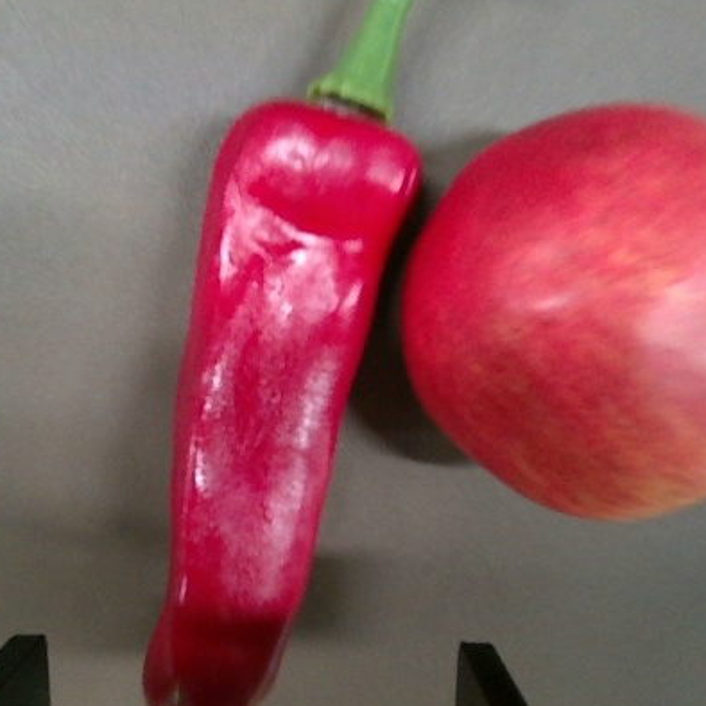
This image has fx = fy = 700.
If the camera image is displayed rotated a half-turn, which side, right or left, would the chili seen at column 264, row 393 be on relative to the apple seen at column 624, row 314?
right

With pixel x growing to the right, is the x of the chili seen at column 264, row 393 minus the x of the apple seen at column 624, row 314 positive or negative?
negative

